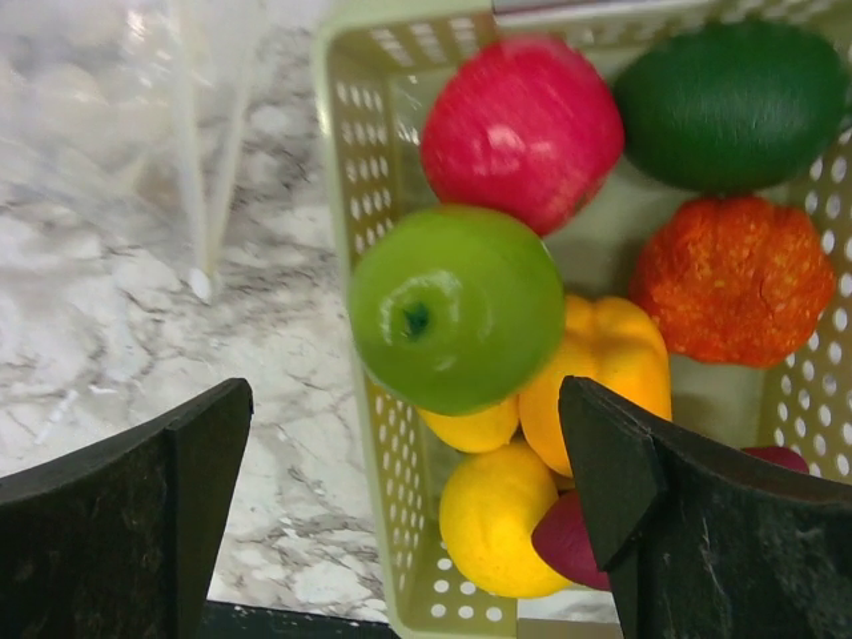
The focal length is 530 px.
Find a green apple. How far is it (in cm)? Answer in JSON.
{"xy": [457, 298], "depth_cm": 16.2}
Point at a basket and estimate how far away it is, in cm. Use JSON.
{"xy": [386, 56], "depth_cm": 22.0}
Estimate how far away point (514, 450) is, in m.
0.26
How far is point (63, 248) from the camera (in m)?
0.32
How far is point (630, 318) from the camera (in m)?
0.22
